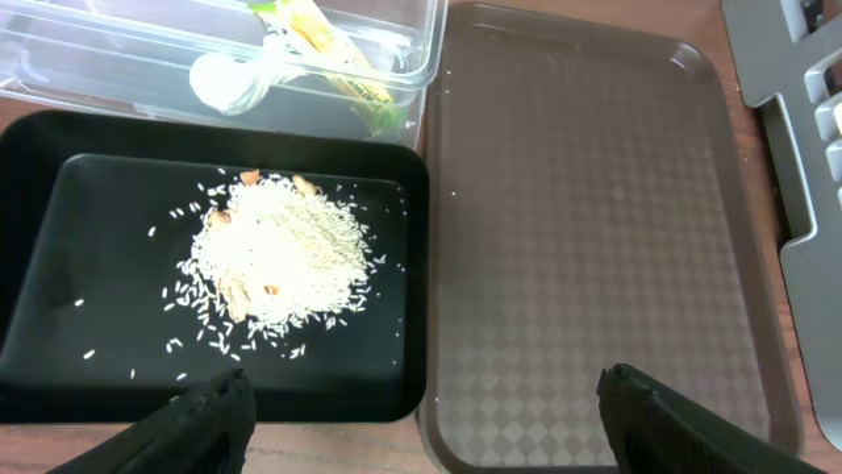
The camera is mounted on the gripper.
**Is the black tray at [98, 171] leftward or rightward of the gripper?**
left

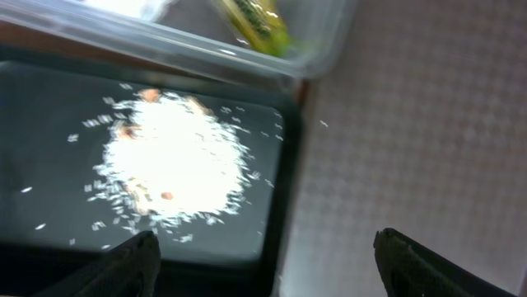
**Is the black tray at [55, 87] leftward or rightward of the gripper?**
left

